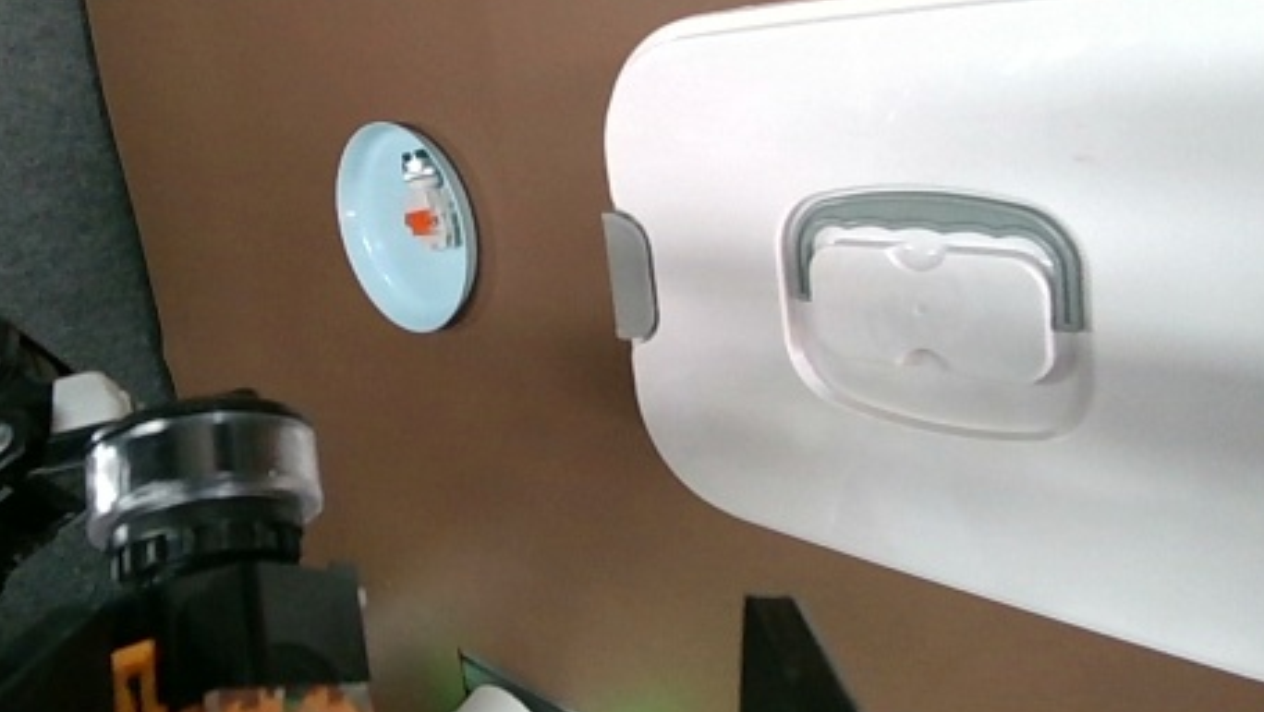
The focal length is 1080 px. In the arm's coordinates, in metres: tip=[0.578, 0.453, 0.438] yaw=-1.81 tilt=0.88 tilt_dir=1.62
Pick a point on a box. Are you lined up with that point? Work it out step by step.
Box: at (1223, 114)
Going straight down, the gripper lands at: (1149, 210)
Gap right in the picture ~ 0.015 m
Gap up in the picture ~ 0.035 m
Picture right, in the arm's axes = (cos(yaw), sin(yaw)) = (cos(-1.81), sin(-1.81)) = (-0.237, -0.972)
Picture up, in the arm's axes = (-sin(yaw), cos(yaw)) = (0.972, -0.237)
Move = gap right * picture right + gap up * picture up = 0.015 * (-0.237, -0.972) + 0.035 * (0.972, -0.237) = (0.030, -0.023) m
New position = tip + move = (0.578, 0.453) + (0.030, -0.023) = (0.608, 0.430) m
Distance to move = sqrt(0.030**2 + (-0.023)**2) = 0.038 m
Lined up (within 0.02 m)? 0.038 >= 0.02, so no
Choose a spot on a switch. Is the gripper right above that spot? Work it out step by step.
Switch: at (239, 655)
Going straight down, the gripper lands at: (1149, 210)
Gap right in the picture ~ -0.021 m
Gap up in the picture ~ -0.007 m
Picture right, in the arm's axes = (cos(yaw), sin(yaw)) = (cos(-1.81), sin(-1.81)) = (-0.237, -0.972)
Picture up, in the arm's axes = (-sin(yaw), cos(yaw)) = (0.972, -0.237)
Move = gap right * picture right + gap up * picture up = -0.021 * (-0.237, -0.972) + (-0.007) * (0.972, -0.237) = (-0.002, 0.022) m
New position = tip + move = (0.578, 0.453) + (-0.002, 0.022) = (0.576, 0.475) m
Distance to move = sqrt((-0.002)**2 + 0.022**2) = 0.022 m
Lined up (within 0.02 m)? 0.022 >= 0.02, so no
